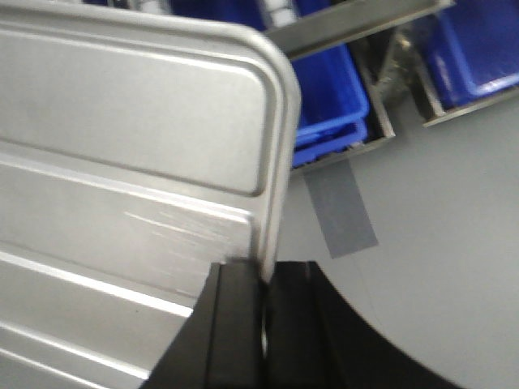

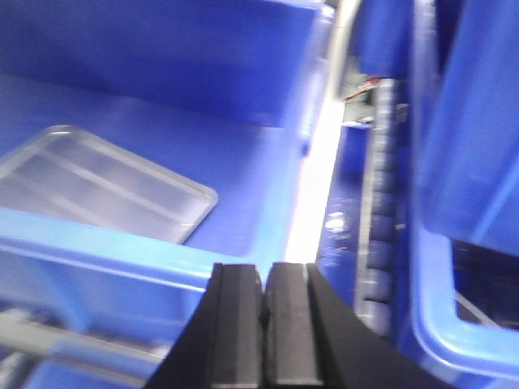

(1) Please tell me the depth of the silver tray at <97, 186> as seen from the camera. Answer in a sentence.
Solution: The camera is separated from the silver tray at <97, 186> by 45.6 cm.
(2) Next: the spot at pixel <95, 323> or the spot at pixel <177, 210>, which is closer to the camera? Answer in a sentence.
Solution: Depth-wise, of the spot at pixel <95, 323> and the spot at pixel <177, 210>, the nearer is the spot at pixel <95, 323>.
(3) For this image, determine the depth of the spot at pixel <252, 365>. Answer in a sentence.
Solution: The depth of the spot at pixel <252, 365> is 7.6 cm.
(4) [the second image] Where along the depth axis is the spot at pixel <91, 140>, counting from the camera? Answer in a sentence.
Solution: The spot at pixel <91, 140> appears at a camera distance of 50.4 cm.
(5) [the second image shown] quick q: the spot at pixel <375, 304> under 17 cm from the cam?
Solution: no
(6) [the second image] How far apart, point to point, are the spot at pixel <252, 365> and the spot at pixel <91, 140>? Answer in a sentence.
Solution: The spot at pixel <252, 365> and the spot at pixel <91, 140> sit about 48.3 cm from each other.
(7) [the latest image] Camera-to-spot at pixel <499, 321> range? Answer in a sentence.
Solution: From where the picture was taken, the spot at pixel <499, 321> is about 38.9 cm away.
